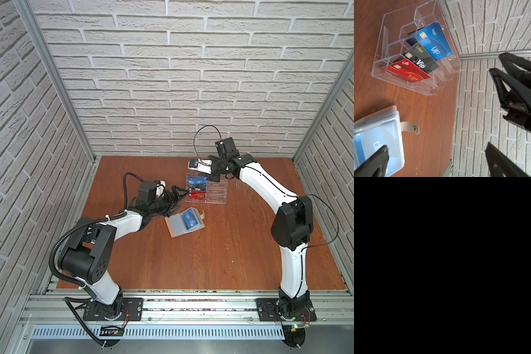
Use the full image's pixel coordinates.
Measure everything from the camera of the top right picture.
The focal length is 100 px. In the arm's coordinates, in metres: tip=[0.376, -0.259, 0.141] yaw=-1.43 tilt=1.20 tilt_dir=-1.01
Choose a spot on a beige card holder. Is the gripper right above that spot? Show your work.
Beige card holder: at (384, 111)
Where the gripper would land: (368, 128)
Offset right in the image ≈ 0.040 m
Offset up in the image ≈ 0.011 m
Image right, in the arm's axes = (cos(yaw), sin(yaw)) = (cos(-1.43), sin(-1.43)) = (0.140, -0.990)
Image up, in the arm's axes = (-sin(yaw), cos(yaw)) = (0.990, 0.140)
Move = offset right × image right + offset up × image up = 0.040 × (0.140, -0.990) + 0.011 × (0.990, 0.140) = (0.016, -0.038) m
Target = tip + move = (0.376, -0.259) + (0.016, -0.038) = (0.392, -0.297) m
Length of the move = √(0.016² + (-0.038)²) = 0.041 m
Lined up (within 0.02 m)? 0.041 ≥ 0.02, so no
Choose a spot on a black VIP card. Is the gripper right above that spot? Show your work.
Black VIP card: at (421, 59)
Where the gripper would land: (368, 128)
Offset right in the image ≈ 0.072 m
Offset up in the image ≈ 0.097 m
Image right, in the arm's axes = (cos(yaw), sin(yaw)) = (cos(-1.43), sin(-1.43)) = (0.140, -0.990)
Image up, in the arm's axes = (-sin(yaw), cos(yaw)) = (0.990, 0.140)
Move = offset right × image right + offset up × image up = 0.072 × (0.140, -0.990) + 0.097 × (0.990, 0.140) = (0.106, -0.058) m
Target = tip + move = (0.376, -0.259) + (0.106, -0.058) = (0.482, -0.317) m
Length of the move = √(0.106² + (-0.058)²) = 0.121 m
Lined up (within 0.02 m)? 0.121 ≥ 0.02, so no
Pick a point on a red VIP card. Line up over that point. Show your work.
Red VIP card: at (405, 71)
Where the gripper would land: (368, 128)
Offset right in the image ≈ 0.069 m
Offset up in the image ≈ 0.078 m
Image right, in the arm's axes = (cos(yaw), sin(yaw)) = (cos(-1.43), sin(-1.43)) = (0.140, -0.990)
Image up, in the arm's axes = (-sin(yaw), cos(yaw)) = (0.990, 0.140)
Move = offset right × image right + offset up × image up = 0.069 × (0.140, -0.990) + 0.078 × (0.990, 0.140) = (0.087, -0.057) m
Target = tip + move = (0.376, -0.259) + (0.087, -0.057) = (0.463, -0.316) m
Length of the move = √(0.087² + (-0.057)²) = 0.104 m
Lined up to begin with (within 0.02 m)? 0.104 ≥ 0.02, so no
